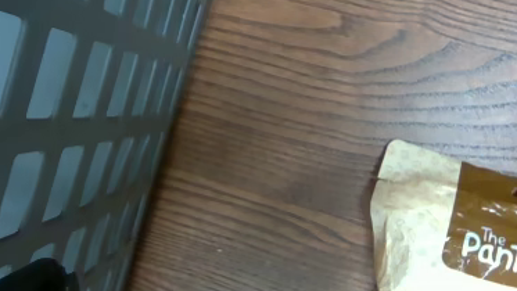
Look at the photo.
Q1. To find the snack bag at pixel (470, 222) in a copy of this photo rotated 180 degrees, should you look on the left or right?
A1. Left.

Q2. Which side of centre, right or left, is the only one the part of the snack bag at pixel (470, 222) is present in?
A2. Right.

